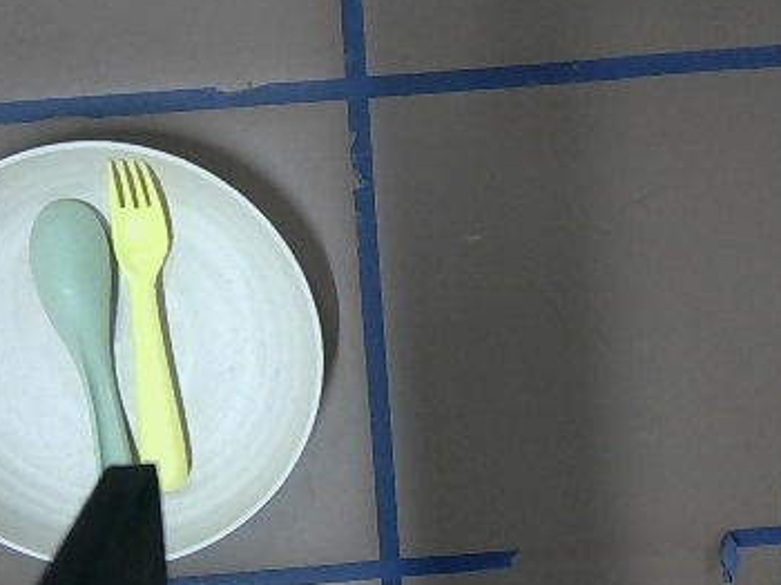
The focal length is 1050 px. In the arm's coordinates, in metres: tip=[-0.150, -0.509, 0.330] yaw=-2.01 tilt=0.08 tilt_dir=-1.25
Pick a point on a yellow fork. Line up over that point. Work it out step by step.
Yellow fork: pixel (148, 329)
Spot straight below the gripper: (398, 209)
Offset right in the picture ≈ -0.119 m
Offset up in the picture ≈ -0.054 m
Picture right, in the arm's axes = (cos(yaw), sin(yaw)) = (cos(-2.01), sin(-2.01)) = (-0.425, -0.905)
Picture up, in the arm's axes = (-sin(yaw), cos(yaw)) = (0.905, -0.425)
Move = offset right × picture right + offset up × picture up = -0.119 × (-0.425, -0.905) + (-0.054) × (0.905, -0.425) = (0.002, 0.131) m
New position = tip + move = (-0.150, -0.509) + (0.002, 0.131) = (-0.148, -0.378) m
Distance to move = √(0.002² + 0.131²) = 0.131 m
Lined up to begin with (within 0.02 m)? 0.131 ≥ 0.02, so no
